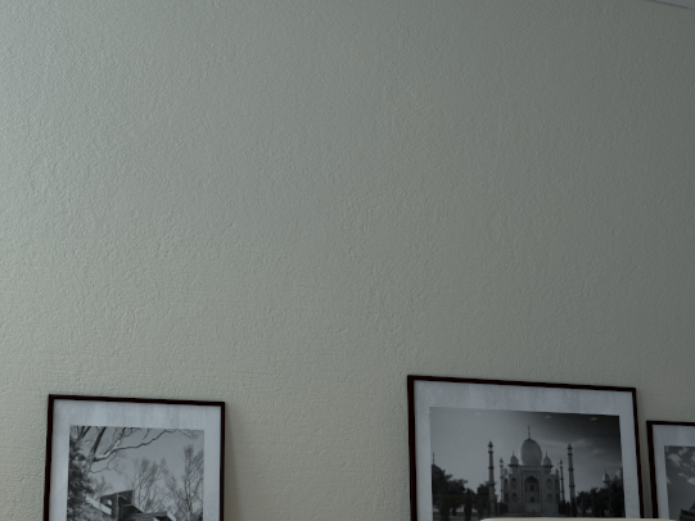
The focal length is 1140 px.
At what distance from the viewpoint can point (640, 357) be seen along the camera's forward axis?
212 inches

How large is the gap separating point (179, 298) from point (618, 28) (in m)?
2.49

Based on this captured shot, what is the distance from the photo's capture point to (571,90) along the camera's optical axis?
5.34 meters

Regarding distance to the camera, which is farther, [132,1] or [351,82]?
[351,82]

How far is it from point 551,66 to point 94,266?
2.30 metres

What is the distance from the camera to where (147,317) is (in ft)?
14.7

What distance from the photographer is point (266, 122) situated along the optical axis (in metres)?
4.74

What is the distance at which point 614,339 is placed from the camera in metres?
5.34

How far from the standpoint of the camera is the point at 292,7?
4824 mm

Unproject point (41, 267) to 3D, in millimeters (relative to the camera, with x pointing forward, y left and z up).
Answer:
(4349, 1170, -28)

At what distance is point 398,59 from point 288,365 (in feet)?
4.66

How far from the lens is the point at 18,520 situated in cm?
425

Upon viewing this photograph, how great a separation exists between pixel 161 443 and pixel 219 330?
1.68ft

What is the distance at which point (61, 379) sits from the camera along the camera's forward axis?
4.35 metres

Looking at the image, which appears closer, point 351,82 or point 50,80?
point 50,80

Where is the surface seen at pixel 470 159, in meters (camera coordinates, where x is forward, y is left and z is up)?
(5.10, -0.55, 0.45)

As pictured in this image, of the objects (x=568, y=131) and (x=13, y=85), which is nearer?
(x=13, y=85)

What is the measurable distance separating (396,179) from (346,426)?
1090 millimetres

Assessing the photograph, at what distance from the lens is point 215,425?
454 cm

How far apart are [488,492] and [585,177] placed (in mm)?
1534

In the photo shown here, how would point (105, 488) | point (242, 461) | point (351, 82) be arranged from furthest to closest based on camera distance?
point (351, 82), point (242, 461), point (105, 488)

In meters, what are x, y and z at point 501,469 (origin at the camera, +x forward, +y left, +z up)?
(4.97, -0.68, -0.92)

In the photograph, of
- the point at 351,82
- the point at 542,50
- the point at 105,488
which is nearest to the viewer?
the point at 105,488
